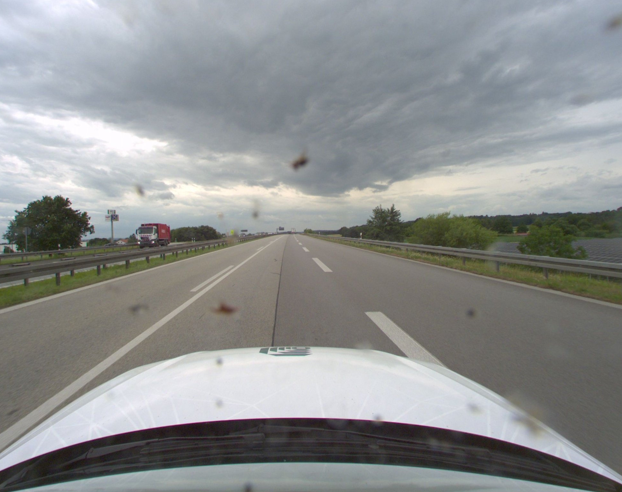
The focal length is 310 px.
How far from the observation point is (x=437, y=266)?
13225mm

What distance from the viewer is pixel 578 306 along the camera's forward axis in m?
6.52

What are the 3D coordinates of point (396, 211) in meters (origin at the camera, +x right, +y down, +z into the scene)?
(11.37, -4.77, 43.74)

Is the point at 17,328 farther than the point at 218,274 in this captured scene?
No

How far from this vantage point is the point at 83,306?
5.89 m

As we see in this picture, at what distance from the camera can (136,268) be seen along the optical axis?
39.4ft

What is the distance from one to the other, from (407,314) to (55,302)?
7.17 metres

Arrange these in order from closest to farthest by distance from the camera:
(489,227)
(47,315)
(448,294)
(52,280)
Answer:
(47,315)
(448,294)
(52,280)
(489,227)

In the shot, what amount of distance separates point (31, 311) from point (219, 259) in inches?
433

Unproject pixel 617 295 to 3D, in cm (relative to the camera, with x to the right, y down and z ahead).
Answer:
(613, 97, 702)

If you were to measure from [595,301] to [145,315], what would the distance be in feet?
28.7

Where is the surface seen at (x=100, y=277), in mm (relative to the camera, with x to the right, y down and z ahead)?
(-6795, 999, 9454)

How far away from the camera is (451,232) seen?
24.0 meters

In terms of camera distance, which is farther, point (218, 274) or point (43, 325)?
point (218, 274)

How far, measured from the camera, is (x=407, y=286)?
8.55 m

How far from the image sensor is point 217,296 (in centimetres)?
702

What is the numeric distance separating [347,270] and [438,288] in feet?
13.8

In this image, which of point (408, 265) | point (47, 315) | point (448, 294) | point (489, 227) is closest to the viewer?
point (47, 315)

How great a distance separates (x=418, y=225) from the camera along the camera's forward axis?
2644 centimetres

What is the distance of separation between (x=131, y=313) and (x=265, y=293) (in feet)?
9.58

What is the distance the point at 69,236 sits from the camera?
1809 inches

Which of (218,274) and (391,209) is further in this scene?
(391,209)

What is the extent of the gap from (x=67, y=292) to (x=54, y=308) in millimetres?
2088
